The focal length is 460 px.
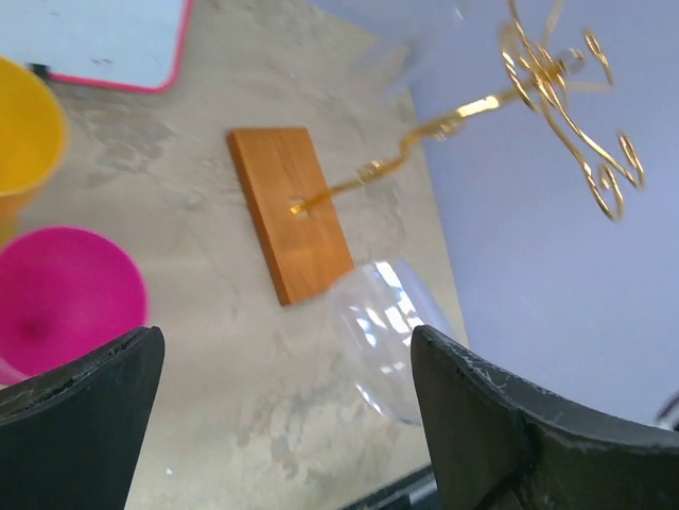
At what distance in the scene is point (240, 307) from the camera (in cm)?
48.8

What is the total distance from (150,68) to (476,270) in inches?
23.04

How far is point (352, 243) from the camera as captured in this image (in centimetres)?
63.9

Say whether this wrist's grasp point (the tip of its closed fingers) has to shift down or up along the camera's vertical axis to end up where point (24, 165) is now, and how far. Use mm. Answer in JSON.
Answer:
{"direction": "up", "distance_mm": 85}

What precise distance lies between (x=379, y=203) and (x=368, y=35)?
0.324 m

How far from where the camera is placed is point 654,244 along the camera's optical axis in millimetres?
614

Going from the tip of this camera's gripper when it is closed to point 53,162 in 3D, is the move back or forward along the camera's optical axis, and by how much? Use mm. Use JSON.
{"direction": "forward", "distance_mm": 96}

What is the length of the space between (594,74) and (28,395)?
0.770 metres

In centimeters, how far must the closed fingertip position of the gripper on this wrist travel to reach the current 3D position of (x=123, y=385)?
5.2

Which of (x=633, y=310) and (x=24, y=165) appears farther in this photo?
(x=633, y=310)

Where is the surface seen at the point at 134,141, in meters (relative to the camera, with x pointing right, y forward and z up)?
(-0.210, 0.451, 0.115)

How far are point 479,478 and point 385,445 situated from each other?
530mm

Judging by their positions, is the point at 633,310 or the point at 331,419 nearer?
the point at 331,419

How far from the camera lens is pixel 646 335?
2.035 ft

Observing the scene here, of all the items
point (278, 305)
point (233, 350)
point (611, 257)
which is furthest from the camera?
point (611, 257)

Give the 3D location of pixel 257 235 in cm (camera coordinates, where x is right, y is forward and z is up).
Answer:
(-9.7, 52.8, 2.3)

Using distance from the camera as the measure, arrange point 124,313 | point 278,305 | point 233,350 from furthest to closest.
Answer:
point 278,305 > point 233,350 > point 124,313

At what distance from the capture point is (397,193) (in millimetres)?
742

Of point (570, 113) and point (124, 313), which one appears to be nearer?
point (124, 313)

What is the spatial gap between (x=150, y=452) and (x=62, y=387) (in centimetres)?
35.2

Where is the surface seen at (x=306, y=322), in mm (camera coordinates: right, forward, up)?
(-41, 546, -81)

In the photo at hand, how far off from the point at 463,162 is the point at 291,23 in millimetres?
364

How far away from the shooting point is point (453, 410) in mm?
109

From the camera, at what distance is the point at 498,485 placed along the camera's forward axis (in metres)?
0.085

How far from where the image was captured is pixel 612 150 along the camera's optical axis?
647 mm

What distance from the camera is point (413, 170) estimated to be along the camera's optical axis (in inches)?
31.19

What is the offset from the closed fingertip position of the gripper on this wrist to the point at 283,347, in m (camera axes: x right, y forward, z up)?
(-0.046, 0.367, -0.079)
